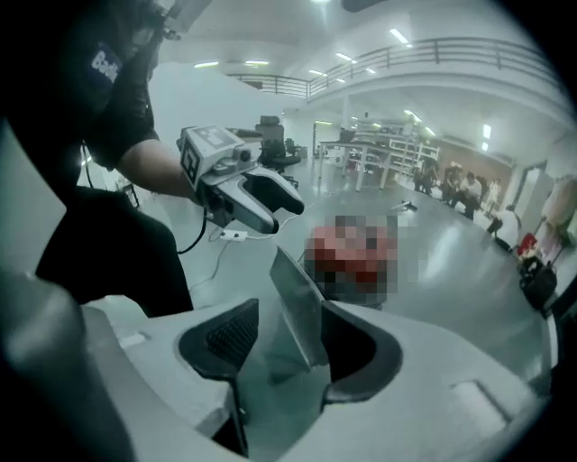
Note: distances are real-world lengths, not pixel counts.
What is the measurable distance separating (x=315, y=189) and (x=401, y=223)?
128.1cm

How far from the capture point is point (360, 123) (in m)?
3.207

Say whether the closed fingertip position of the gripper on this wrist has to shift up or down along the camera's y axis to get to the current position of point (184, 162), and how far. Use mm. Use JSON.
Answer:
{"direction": "up", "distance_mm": 166}

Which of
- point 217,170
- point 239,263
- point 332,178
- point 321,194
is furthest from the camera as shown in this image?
point 332,178

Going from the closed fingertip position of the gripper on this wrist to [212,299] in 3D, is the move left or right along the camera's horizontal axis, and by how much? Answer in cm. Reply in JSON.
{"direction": "left", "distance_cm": 43.1}

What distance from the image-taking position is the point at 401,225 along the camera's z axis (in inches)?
48.42

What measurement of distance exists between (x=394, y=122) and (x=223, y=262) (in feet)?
14.686

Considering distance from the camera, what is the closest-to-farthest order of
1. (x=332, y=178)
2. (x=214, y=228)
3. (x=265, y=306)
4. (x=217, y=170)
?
1. (x=217, y=170)
2. (x=265, y=306)
3. (x=214, y=228)
4. (x=332, y=178)

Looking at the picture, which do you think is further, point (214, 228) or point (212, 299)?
point (214, 228)

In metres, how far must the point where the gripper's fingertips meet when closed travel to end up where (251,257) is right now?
0.853

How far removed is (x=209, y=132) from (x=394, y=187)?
3.464 meters

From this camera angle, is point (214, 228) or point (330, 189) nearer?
point (214, 228)

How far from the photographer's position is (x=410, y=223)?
1287 millimetres

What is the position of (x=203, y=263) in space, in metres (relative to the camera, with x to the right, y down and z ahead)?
(-0.619, 0.241, 0.855)

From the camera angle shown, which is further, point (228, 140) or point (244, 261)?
point (244, 261)

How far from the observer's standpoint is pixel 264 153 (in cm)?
188.9

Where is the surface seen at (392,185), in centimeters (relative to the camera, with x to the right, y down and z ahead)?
(236.0, -103.3, 259.3)

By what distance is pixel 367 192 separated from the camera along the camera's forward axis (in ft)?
6.656

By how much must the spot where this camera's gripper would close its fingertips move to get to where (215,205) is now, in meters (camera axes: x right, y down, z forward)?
(-0.109, -0.092, 0.088)

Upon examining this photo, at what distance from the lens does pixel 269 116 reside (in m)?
1.843

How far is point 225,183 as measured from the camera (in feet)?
0.607

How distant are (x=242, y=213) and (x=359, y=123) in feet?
16.278

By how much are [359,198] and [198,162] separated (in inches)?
77.98

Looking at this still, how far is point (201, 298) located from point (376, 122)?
4923 mm

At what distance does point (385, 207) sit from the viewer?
5.173 feet

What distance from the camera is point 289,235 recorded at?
1091mm

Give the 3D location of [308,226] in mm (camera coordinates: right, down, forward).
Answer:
(168, -38, 1202)
